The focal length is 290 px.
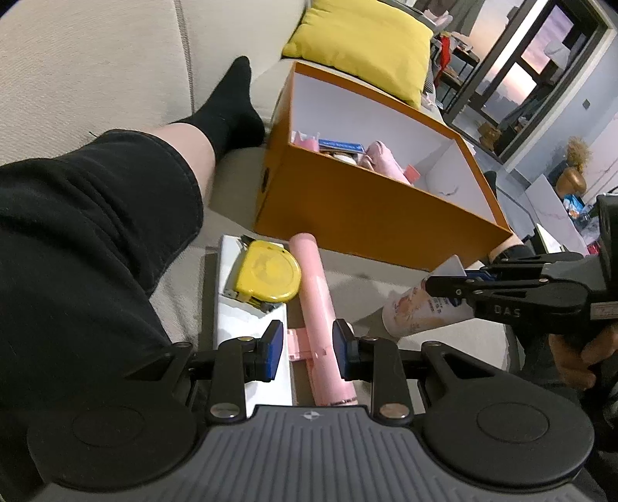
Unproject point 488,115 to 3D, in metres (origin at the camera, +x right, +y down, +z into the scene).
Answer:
(2.235, -1.784, 2.775)

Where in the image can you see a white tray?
(231,336)

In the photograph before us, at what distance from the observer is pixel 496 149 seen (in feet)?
7.807

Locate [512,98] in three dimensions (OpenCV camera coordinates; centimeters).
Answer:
(249.0, -195.0, 246.8)

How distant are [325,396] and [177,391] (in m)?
0.156

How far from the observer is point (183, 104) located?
30.8 cm

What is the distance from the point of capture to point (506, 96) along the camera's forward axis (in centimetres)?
249.4

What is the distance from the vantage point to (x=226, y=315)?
0.640 feet

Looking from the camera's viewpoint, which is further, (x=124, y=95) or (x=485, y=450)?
(x=124, y=95)

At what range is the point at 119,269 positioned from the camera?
0.365 ft

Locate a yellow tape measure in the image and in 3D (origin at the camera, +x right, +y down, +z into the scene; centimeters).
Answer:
(266,276), at (-3.0, 1.3, 20.5)

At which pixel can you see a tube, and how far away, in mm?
[421, 305], 234 mm

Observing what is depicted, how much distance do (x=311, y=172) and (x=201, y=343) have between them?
0.516ft

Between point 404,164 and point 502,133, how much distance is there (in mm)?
2975

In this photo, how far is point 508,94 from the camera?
8.072 feet

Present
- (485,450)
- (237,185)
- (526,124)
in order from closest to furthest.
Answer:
(485,450) → (237,185) → (526,124)

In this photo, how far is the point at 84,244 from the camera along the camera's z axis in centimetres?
9.7

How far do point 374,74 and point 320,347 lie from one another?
2.451ft

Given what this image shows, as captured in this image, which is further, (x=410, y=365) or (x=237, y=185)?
(x=237, y=185)

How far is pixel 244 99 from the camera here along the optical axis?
0.375m

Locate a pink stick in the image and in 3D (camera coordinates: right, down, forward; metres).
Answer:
(320, 309), at (0.009, 0.040, 0.227)
